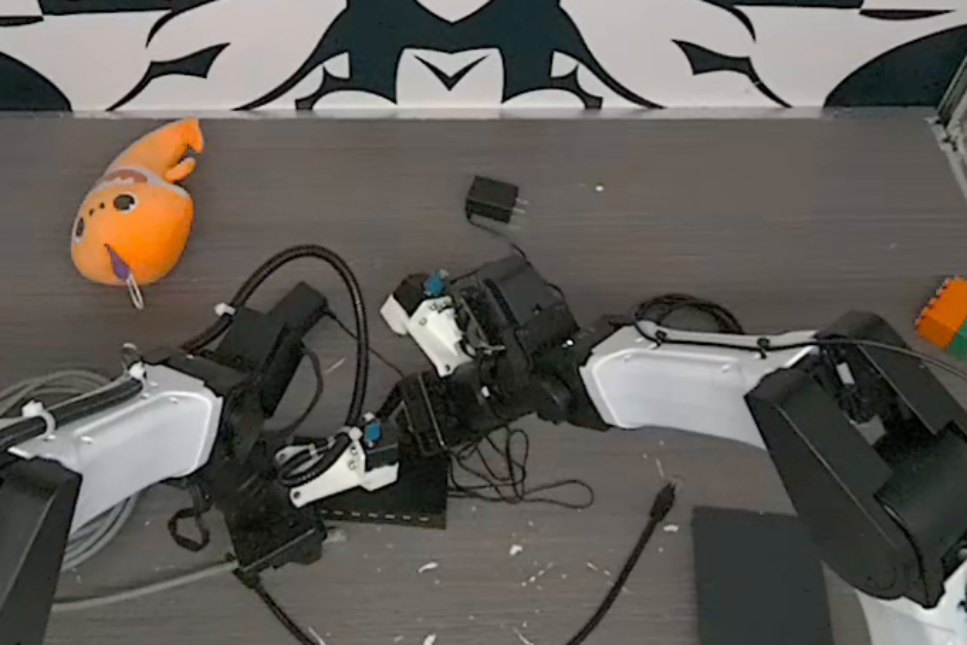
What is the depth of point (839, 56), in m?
1.237
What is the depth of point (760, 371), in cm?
60.0
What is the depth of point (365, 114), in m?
1.294
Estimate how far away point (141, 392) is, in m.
0.629
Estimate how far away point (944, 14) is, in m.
1.197
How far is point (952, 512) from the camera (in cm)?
55.5
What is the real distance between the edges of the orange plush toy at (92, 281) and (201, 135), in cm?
21.5
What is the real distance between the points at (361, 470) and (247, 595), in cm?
15.6
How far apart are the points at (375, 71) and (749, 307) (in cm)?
49.0
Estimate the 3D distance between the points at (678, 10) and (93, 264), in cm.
68.1
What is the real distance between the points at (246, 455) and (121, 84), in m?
0.653
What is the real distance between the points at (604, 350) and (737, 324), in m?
0.359
